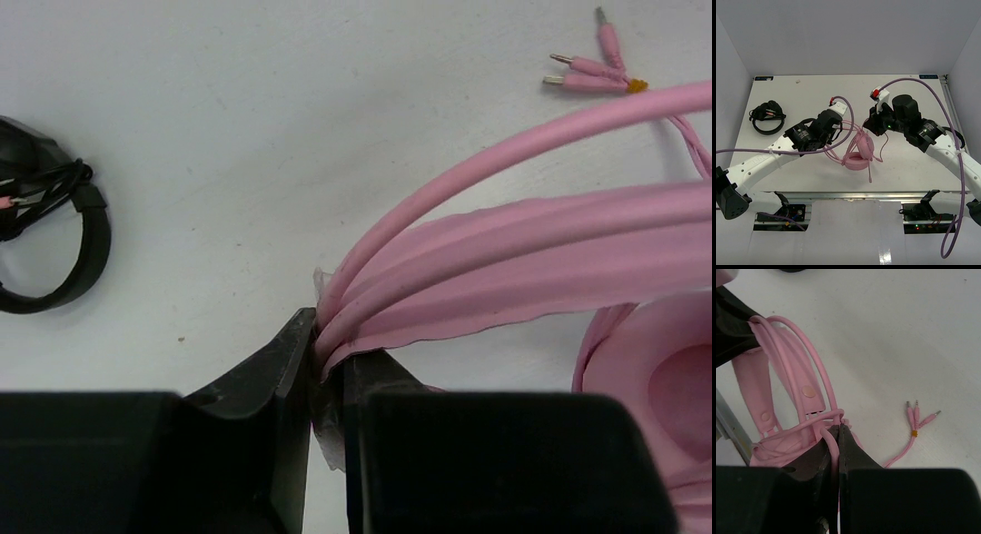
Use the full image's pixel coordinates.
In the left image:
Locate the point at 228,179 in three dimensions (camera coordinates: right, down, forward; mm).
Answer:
(-103, -80, 379)

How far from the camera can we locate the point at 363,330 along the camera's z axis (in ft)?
0.358

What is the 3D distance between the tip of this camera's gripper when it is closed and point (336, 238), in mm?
210

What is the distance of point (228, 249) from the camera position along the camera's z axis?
383 mm

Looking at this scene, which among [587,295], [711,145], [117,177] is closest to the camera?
[587,295]

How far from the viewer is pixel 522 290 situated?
0.098m

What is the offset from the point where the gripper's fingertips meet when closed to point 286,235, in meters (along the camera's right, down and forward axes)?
(-0.046, -0.047, 0.218)

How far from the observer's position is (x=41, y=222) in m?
0.438

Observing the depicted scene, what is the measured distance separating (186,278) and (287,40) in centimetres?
22.3

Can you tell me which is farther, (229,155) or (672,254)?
(229,155)

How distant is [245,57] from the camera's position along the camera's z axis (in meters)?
0.367

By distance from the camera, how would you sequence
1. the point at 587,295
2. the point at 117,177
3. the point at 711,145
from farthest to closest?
the point at 117,177, the point at 711,145, the point at 587,295

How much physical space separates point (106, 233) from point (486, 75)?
14.05 inches

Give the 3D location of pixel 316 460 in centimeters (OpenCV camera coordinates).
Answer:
(-2.7, 16.3, 37.3)

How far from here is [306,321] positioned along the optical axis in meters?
0.132

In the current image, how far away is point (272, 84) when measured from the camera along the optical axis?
36.2 cm

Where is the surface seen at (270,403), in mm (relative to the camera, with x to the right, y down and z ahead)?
(-13, 22, 73)

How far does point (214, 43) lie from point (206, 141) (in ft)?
0.275

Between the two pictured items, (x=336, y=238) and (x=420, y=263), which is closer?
(x=420, y=263)

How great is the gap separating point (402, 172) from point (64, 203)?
33.4cm

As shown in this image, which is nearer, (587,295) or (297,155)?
(587,295)

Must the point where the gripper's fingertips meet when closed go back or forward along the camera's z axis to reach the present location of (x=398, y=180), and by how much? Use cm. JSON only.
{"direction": "forward", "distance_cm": 18.9}

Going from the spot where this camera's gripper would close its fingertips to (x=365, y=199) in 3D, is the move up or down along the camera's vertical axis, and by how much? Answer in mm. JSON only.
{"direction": "up", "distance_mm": 73}

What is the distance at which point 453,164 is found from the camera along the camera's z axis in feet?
1.072

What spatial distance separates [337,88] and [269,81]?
0.061 m

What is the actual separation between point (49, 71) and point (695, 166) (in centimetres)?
55.5

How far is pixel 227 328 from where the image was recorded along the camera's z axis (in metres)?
0.388
